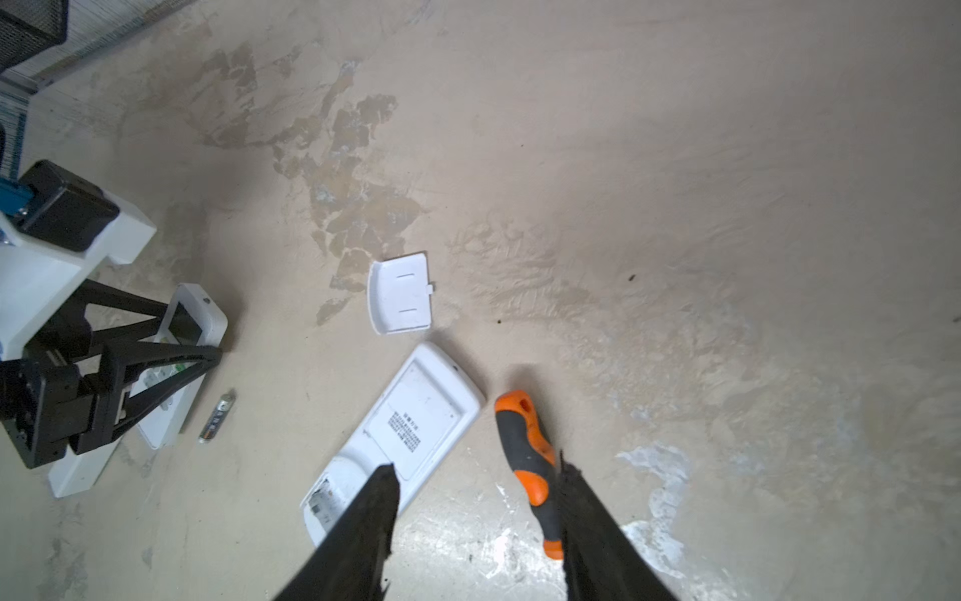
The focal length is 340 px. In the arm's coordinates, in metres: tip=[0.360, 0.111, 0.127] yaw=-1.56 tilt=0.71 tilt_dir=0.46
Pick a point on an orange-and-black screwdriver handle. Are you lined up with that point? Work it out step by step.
Orange-and-black screwdriver handle: pixel (532, 458)
Going straight down, the gripper lands at: (532, 425)
Error right in the picture: about 0.000 m
Error up in the picture: about -0.014 m
Picture right, in the arm's axes = (cos(yaw), sin(yaw)) = (cos(-1.56), sin(-1.56)) = (0.011, -1.000)
Picture up, in the arm's axes = (-sin(yaw), cos(yaw)) = (1.000, 0.011)
Move = error right * picture right + error up * picture up = 0.000 * (0.011, -1.000) + (-0.014) * (1.000, 0.011) = (-0.014, 0.000) m
Target = tip + move = (0.360, 0.111) + (-0.014, 0.000) = (0.346, 0.111) m
Distance to move = sqrt((-0.014)^2 + 0.000^2) = 0.014 m
Lined up (within 0.02 m)? 0.014 < 0.02, so yes
